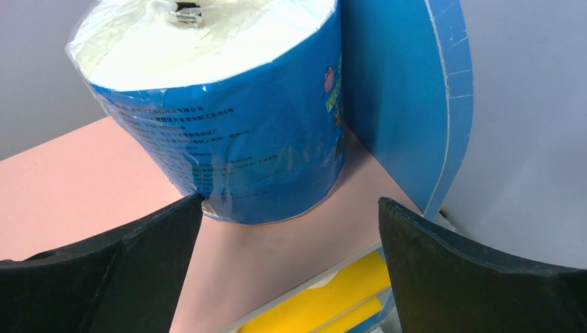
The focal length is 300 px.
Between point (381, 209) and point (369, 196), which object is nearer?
point (381, 209)

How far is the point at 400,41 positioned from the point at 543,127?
1.076ft

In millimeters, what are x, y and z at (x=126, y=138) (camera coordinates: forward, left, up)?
(233, 135, 21)

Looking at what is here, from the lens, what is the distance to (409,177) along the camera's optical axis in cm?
16.2

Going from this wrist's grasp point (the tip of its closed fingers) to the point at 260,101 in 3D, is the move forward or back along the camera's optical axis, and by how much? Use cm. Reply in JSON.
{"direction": "back", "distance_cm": 4.9}

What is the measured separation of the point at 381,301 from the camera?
0.377 m

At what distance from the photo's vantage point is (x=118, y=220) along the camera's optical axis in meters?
0.190

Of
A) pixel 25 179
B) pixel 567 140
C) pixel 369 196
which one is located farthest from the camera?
pixel 567 140

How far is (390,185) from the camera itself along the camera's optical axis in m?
0.178

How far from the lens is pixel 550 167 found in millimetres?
358

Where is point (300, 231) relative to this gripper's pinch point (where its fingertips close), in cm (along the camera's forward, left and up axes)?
(2.0, -0.6, -1.8)

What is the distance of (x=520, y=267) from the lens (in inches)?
2.55

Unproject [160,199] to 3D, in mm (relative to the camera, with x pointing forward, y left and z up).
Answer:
(195, 90, -22)

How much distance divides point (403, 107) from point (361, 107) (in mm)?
39

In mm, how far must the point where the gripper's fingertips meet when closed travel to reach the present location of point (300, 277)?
40

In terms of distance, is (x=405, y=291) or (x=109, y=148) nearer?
(x=405, y=291)

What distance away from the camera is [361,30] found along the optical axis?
13.9 cm

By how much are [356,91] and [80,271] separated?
0.485ft

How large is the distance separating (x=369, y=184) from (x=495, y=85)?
0.962 ft

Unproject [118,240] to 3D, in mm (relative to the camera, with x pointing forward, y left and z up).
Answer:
(88, 53, -22)

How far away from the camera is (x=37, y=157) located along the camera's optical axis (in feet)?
0.773

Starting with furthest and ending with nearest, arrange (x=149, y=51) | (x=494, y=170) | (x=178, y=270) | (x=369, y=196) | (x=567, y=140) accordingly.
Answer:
1. (x=494, y=170)
2. (x=567, y=140)
3. (x=369, y=196)
4. (x=178, y=270)
5. (x=149, y=51)

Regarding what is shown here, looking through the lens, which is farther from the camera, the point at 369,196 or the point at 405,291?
the point at 369,196

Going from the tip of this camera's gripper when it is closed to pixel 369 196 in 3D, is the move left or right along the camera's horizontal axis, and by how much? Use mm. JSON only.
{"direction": "right", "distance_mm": 47}

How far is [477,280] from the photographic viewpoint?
65 mm

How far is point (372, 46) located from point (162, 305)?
0.138 m

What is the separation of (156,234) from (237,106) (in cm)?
5.3
